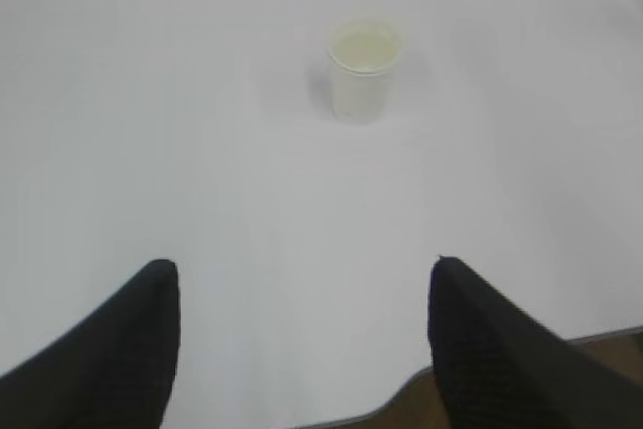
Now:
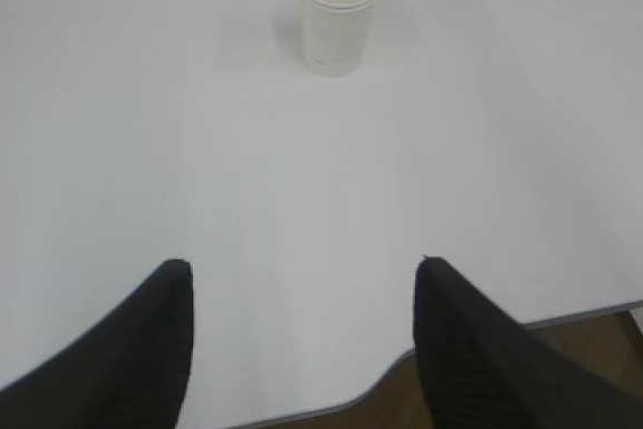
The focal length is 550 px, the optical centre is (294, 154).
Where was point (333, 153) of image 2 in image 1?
[359, 195]
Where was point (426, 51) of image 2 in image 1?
[442, 101]
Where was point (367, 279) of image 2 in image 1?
[387, 307]
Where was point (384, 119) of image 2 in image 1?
[403, 165]
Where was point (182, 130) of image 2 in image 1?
[228, 174]
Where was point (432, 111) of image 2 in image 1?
[446, 158]
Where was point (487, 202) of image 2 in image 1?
[493, 241]
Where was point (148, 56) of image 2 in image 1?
[198, 107]
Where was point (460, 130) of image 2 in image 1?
[471, 175]
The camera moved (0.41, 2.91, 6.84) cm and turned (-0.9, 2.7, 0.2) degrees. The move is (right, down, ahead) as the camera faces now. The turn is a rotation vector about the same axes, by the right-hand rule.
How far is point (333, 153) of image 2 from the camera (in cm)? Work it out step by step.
Match in image 1: (359, 195)
Lens distortion: small
With the camera's turn undone = (359, 195) rotated by (0.9, -2.7, -0.2) degrees = (333, 186)
Disparity in y = 186 − 153 = 33 px
Pixels from centre = 186 − 154 = 32 px
Depth = (focal length × move down − pixels from centre × move ahead) / disparity = (550 × 2.91 − 32 × 6.84) / 33 = (1600.5 − 218.88) / 33 = 1381.62 / 33 = 41.9 cm
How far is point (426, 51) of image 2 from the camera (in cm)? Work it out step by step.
Match in image 1: (442, 101)
Lens distortion: small
With the camera's turn undone = (442, 101) rotated by (0.9, -2.7, -0.2) degrees = (415, 92)
Disparity in y = 92 − 51 = 41 px
Pixels from centre = 92 − 154 = -62 px
Depth = (focal length × move down − pixels from centre × move ahead) / disparity = (550 × 2.91 − (-62) × 6.84) / 41 = (1600.5 − (-424.08)) / 41 = 2024.58 / 41 = 49.4 cm
